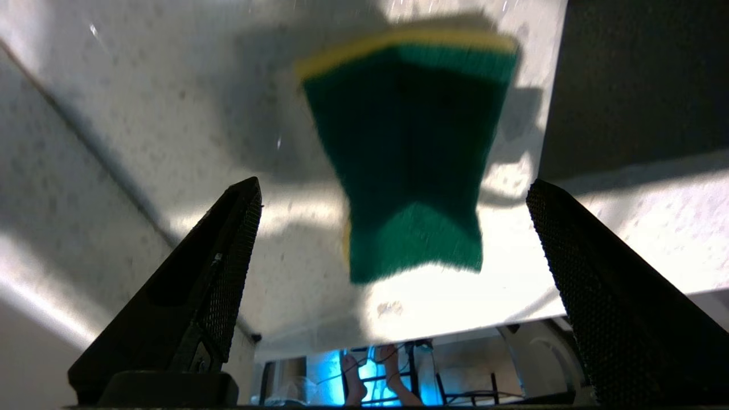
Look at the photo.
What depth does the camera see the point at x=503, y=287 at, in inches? 7.9 in
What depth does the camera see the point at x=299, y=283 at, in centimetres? 18.8 cm
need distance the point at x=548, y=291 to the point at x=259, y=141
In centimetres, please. 16.9 cm
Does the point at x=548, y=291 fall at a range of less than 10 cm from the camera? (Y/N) N
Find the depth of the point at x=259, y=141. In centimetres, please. 13.6 cm
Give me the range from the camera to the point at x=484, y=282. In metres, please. 0.196 m
